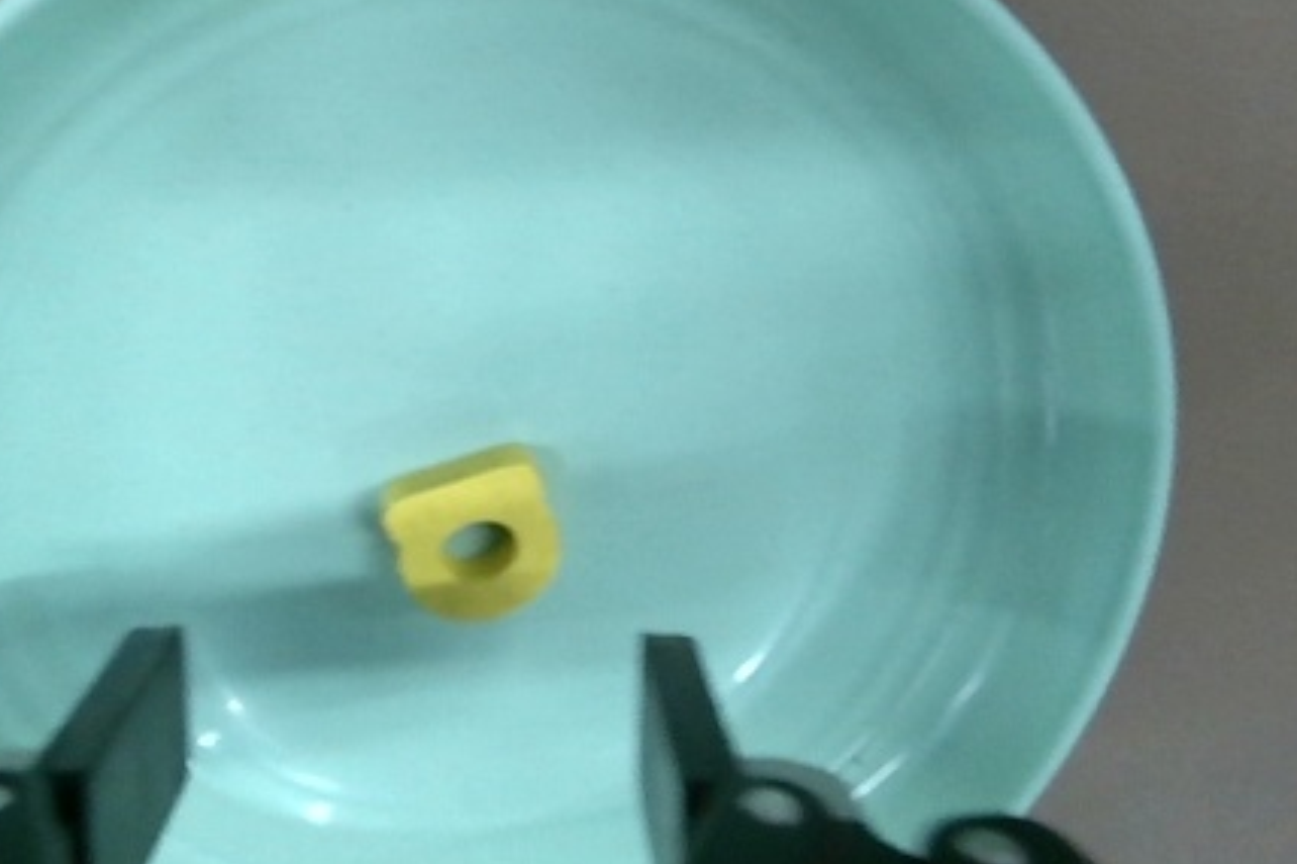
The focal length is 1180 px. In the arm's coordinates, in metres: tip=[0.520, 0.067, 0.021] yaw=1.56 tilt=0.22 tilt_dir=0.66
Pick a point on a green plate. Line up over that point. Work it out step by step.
Green plate: pixel (410, 147)
Where the gripper would land: (406, 607)
Error right in the picture ~ 0.003 m
Error up in the picture ~ 0.074 m
Picture right, in the arm's axes = (cos(yaw), sin(yaw)) = (cos(1.56), sin(1.56)) = (0.011, 1.000)
Picture up, in the arm's axes = (-sin(yaw), cos(yaw)) = (-1.000, 0.011)
Move = error right * picture right + error up * picture up = 0.003 * (0.011, 1.000) + 0.074 * (-1.000, 0.011) = (-0.074, 0.004) m
Target = tip + move = (0.520, 0.067) + (-0.074, 0.004) = (0.446, 0.071) m
Length of the move = sqrt((-0.074)**2 + 0.004**2) = 0.074 m
Lined up before the move (within 0.02 m)? 0.074 >= 0.02, so no
